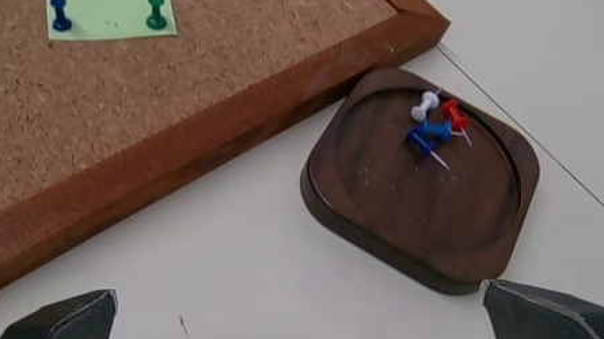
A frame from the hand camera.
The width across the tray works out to 3in.
